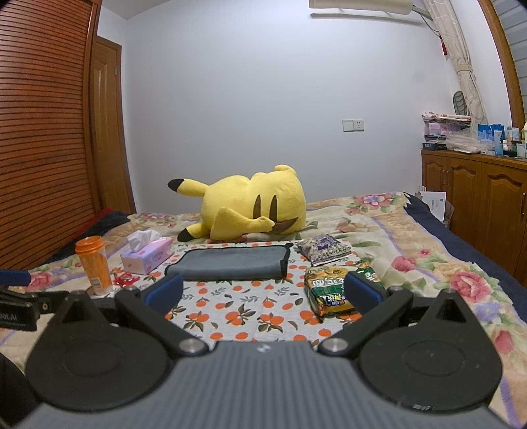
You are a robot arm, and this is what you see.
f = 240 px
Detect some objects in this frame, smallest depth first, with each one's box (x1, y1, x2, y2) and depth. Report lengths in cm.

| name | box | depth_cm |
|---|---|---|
| green snack bag | [304, 260, 382, 317] | 41.4 |
| orange cup | [75, 236, 112, 295] | 45.2 |
| pink tissue box | [121, 237, 173, 274] | 58.0 |
| folded gray cloth | [165, 243, 292, 281] | 59.5 |
| purple snack bag | [296, 235, 352, 266] | 60.3 |
| floral blanket | [0, 193, 527, 428] | 79.7 |
| yellow plush toy | [168, 165, 306, 242] | 83.1 |

